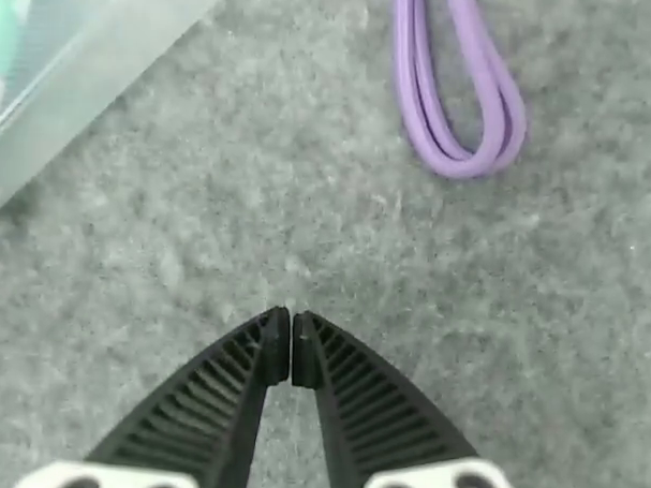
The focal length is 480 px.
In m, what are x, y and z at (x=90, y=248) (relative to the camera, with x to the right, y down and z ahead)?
(-0.067, 0.001, 0.139)

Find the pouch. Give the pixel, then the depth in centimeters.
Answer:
(85, 50), 14.3 centimeters

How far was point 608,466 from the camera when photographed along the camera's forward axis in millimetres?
126

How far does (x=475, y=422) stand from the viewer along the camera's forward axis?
129 mm

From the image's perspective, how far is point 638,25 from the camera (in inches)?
5.41

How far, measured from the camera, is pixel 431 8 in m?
0.141

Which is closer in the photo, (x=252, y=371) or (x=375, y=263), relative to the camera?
(x=252, y=371)

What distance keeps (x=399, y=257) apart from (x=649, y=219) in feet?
0.226

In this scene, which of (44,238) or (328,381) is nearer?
(328,381)

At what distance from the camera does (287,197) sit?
138 mm

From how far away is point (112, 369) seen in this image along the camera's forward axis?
135 mm

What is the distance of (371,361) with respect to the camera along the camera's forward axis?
0.347 ft

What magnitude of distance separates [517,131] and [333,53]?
0.057 m

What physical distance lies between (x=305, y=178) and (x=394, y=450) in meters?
0.080

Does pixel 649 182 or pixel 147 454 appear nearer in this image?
pixel 147 454

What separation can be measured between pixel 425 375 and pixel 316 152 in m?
0.069

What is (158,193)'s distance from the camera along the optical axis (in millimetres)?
140

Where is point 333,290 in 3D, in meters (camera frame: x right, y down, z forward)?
(0.002, 0.013, 0.134)
